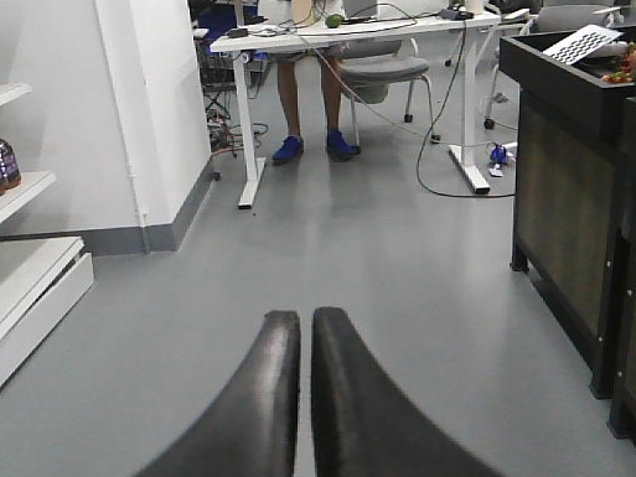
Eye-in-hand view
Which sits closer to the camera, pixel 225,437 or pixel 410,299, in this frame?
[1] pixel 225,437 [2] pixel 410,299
1

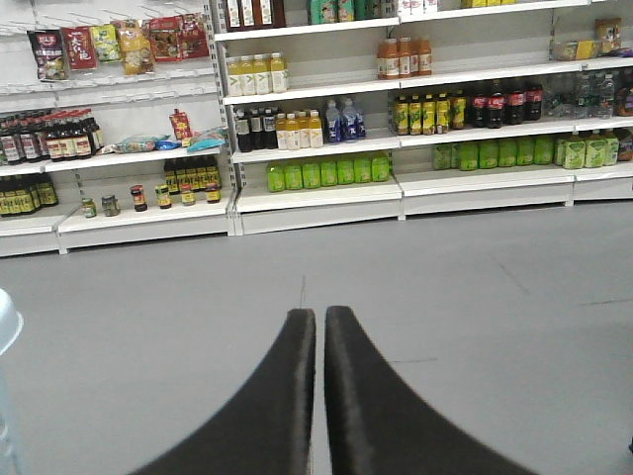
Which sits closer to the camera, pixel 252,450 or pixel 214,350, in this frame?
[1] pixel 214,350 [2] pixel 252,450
2

